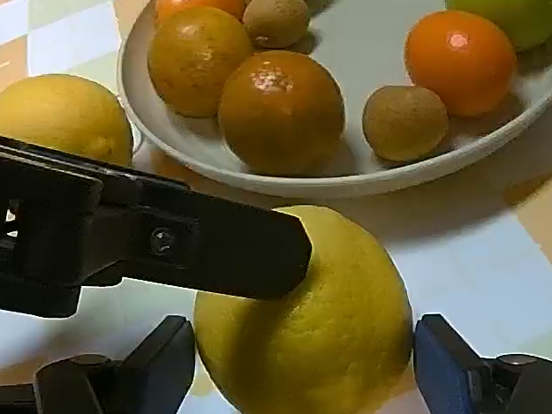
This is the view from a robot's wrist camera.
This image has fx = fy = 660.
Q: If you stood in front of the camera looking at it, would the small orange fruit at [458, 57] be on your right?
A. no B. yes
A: A
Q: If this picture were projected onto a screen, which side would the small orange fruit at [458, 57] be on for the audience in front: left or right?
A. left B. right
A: B
